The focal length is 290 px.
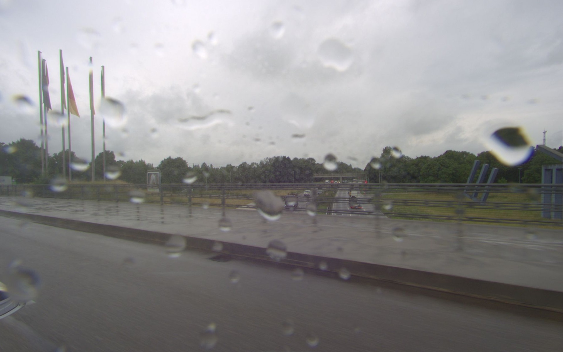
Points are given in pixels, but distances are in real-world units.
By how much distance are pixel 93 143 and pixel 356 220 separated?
48.5m

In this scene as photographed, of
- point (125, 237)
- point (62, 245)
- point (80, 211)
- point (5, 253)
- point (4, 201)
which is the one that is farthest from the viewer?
point (4, 201)

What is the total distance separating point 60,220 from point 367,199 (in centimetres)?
1126

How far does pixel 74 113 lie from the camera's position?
50020mm

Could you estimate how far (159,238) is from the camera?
7.49 m

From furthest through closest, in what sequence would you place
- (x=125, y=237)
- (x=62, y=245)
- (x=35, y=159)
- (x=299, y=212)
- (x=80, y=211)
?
(x=35, y=159), (x=80, y=211), (x=299, y=212), (x=125, y=237), (x=62, y=245)

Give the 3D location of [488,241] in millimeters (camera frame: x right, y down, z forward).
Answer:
(4234, 1176, 5891)

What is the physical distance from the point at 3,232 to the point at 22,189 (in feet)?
99.7

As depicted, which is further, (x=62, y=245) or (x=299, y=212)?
(x=299, y=212)

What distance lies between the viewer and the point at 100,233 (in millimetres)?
8596

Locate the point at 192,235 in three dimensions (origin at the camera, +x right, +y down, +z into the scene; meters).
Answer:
(-2.14, 1.24, 6.91)

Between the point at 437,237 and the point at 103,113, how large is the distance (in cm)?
5506

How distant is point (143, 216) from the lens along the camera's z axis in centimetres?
1062

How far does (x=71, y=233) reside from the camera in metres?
8.58

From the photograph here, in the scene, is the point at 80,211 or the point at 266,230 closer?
the point at 266,230

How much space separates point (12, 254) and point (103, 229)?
292 centimetres

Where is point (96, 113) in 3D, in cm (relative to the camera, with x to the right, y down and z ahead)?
(-3248, -1135, 5028)

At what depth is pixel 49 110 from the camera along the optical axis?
151 ft

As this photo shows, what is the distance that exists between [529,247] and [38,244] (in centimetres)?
1078

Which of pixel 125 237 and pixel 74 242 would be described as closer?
pixel 74 242

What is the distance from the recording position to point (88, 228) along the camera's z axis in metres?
9.53

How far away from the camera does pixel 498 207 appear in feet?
24.0

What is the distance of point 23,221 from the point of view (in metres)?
11.2
